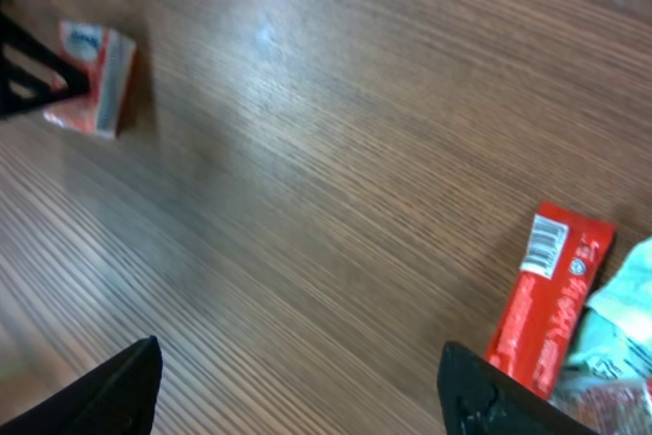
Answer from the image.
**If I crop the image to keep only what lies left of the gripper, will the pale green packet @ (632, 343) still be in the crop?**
No.

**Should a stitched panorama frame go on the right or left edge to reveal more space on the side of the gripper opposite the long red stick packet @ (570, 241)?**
Left.

